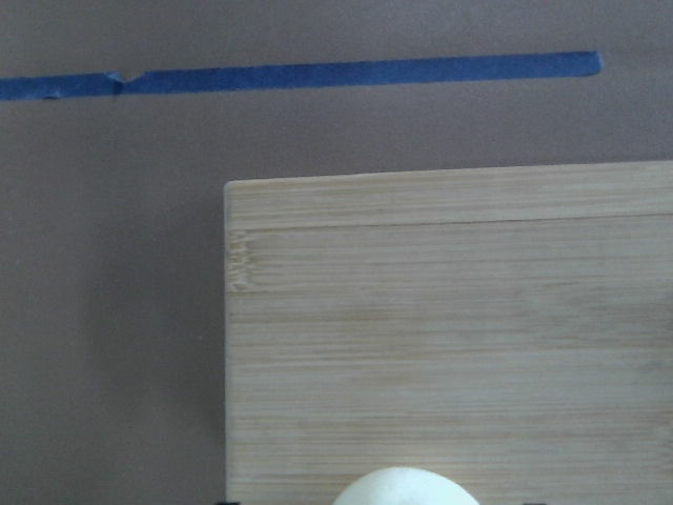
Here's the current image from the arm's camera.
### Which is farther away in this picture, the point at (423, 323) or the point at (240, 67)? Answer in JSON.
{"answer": "point at (240, 67)"}

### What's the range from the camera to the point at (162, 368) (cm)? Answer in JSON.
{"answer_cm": 19.6}

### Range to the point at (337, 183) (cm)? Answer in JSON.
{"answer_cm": 18.1}

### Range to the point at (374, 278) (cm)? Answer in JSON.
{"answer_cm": 17.7}

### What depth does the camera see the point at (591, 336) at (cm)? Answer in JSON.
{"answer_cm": 17.1}

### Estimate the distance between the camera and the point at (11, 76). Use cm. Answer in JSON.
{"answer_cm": 20.8}

